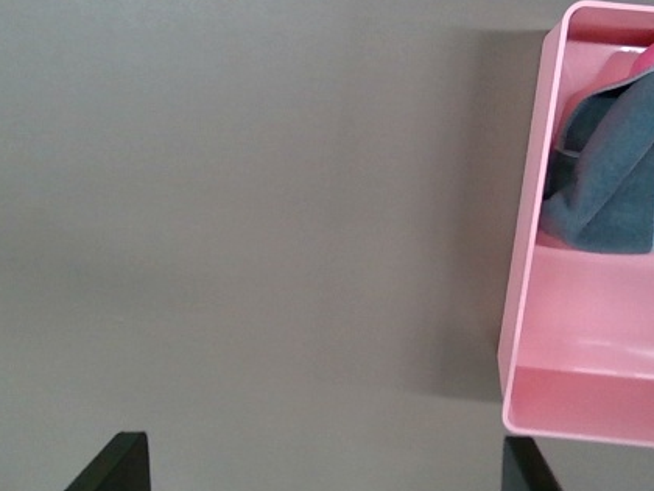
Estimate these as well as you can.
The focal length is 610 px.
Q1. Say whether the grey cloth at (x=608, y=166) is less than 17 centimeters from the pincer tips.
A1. no

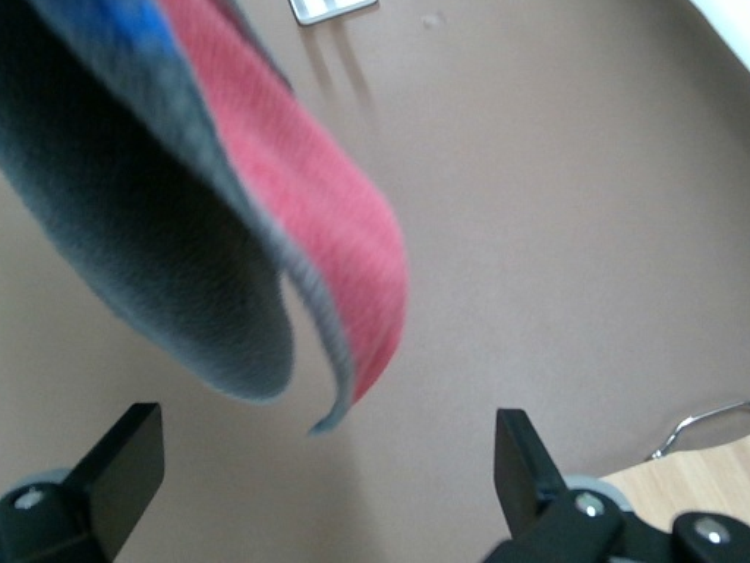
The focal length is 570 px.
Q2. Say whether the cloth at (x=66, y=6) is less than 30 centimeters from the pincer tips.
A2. yes

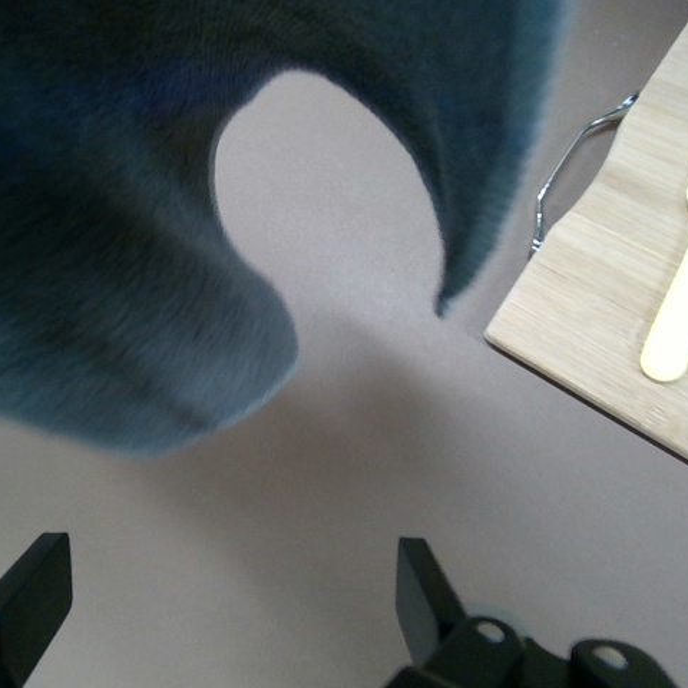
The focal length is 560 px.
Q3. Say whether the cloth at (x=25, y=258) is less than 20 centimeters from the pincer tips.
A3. yes

